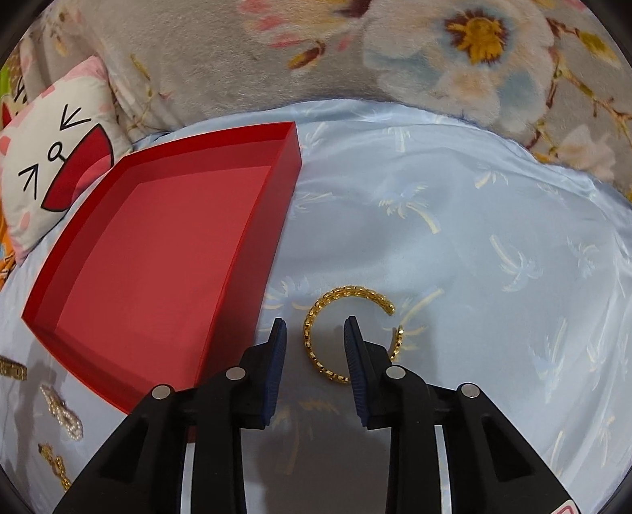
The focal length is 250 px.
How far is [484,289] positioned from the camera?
5.35 inches

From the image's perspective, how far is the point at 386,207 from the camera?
7.25 inches

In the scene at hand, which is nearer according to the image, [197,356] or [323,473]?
[323,473]

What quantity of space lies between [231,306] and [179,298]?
0.08 m

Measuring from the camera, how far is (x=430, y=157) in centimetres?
19.7

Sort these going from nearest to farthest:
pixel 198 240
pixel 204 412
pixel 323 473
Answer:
1. pixel 204 412
2. pixel 323 473
3. pixel 198 240

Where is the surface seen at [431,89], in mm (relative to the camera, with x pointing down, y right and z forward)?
(-193, 132, 217)

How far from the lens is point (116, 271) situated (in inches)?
7.23

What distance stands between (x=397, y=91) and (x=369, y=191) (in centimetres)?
15.8

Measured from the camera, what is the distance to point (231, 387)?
68mm

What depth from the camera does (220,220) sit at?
0.20m

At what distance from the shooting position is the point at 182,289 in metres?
0.17

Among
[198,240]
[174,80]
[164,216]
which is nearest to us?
[198,240]

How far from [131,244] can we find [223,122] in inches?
8.36

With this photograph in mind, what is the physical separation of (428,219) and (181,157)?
0.857 feet

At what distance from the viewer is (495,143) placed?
207 mm

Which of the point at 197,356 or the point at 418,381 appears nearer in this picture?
the point at 418,381

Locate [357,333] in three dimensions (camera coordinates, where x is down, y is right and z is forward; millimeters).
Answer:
(33, 18, 103)

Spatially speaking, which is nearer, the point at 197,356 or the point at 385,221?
the point at 197,356

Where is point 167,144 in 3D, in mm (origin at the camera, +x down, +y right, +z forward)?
(-129, -168, 227)

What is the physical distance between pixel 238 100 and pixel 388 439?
41.4 cm

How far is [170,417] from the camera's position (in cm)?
5.2

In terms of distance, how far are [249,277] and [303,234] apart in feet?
0.22
